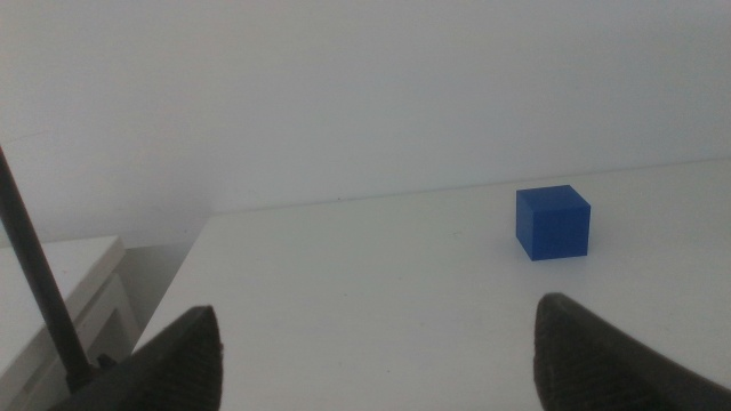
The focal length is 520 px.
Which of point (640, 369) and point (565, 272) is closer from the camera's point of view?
point (640, 369)

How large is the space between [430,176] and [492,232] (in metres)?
0.13

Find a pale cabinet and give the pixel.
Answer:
(69, 298)

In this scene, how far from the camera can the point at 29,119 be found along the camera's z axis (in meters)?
0.59

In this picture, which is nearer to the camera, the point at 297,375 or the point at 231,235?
the point at 297,375

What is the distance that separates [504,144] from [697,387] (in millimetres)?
570

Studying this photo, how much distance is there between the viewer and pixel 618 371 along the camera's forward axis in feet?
0.28

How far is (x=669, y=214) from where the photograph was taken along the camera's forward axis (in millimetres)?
533

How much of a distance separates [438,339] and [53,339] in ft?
1.04

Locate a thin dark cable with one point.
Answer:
(41,280)

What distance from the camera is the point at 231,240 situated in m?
0.59

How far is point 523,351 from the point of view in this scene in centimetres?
37.5

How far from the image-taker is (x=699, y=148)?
0.64m

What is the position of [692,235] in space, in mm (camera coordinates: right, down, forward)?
(310, 28, 492)

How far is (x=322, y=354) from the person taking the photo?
0.40m

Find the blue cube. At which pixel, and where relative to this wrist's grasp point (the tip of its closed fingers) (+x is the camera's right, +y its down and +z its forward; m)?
[553,223], offset (0.163, -0.016, 0.342)

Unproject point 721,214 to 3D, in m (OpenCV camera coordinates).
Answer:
(0.358, 0.008, 0.521)

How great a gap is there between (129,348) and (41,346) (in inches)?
7.71

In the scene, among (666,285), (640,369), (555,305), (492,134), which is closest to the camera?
(640,369)

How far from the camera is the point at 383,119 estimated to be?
1.996ft
